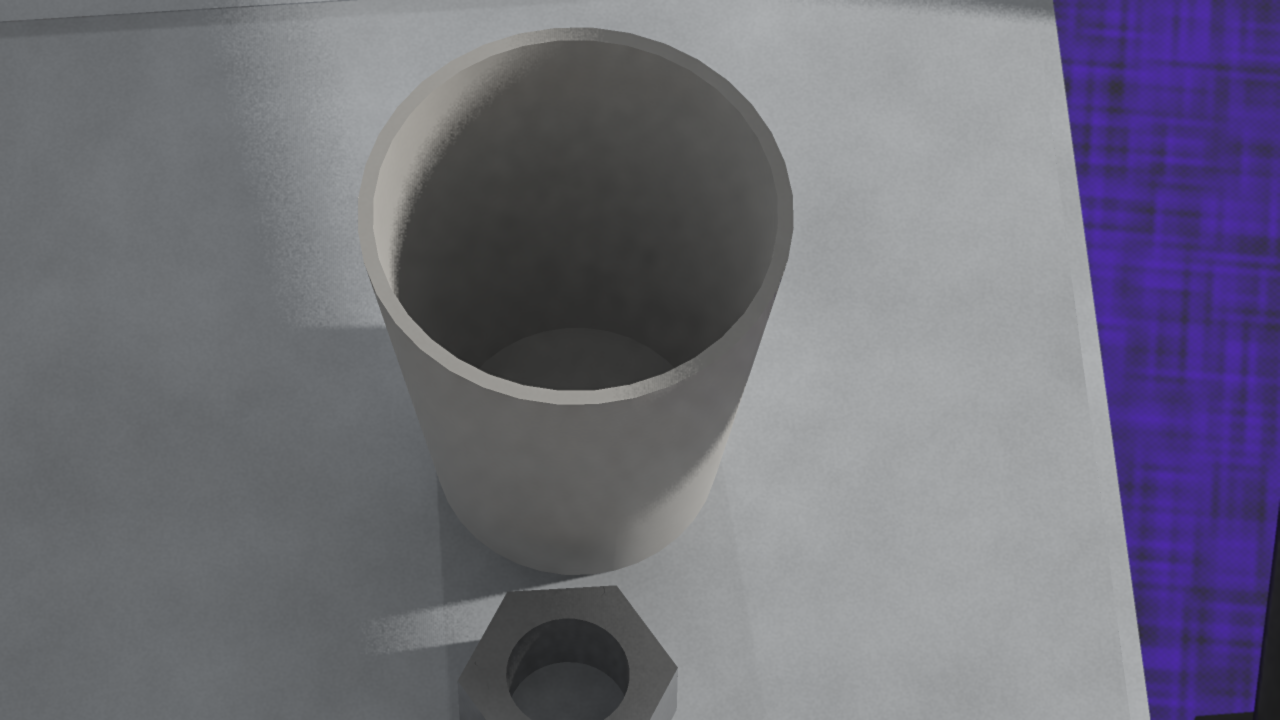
What's the straight distance from pixel (80, 614) over to the cup at (575, 280)? (Unit: mm)

They're about 124 mm apart.

What is the distance between the camera and the cup at (575, 280)? (Unit: mm)

Maybe 1164 mm.

Distance of pixel (1221, 335) from the lens? (Unit: mm)

Approximately 1763 mm.

Kindly provide the distance between pixel (27, 513) and pixel (1221, 335). (Unit: mm)

Approximately 680 mm.

